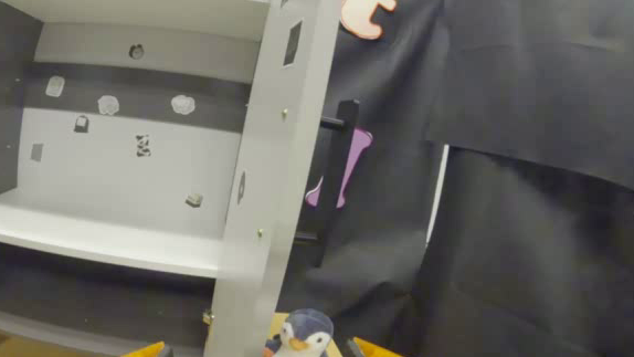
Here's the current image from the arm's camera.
If you measured from the camera, would the spot at pixel 49,230 or the spot at pixel 548,261 be closer?
spot at pixel 49,230
Distance of the spot at pixel 122,343 relative to the spot at pixel 555,268, in centimetres?
97.6
depth from camera for the spot at pixel 135,211
In centimetres, please.
66.6
What's the depth to the spot at pixel 77,2, in centimetres?
42.7
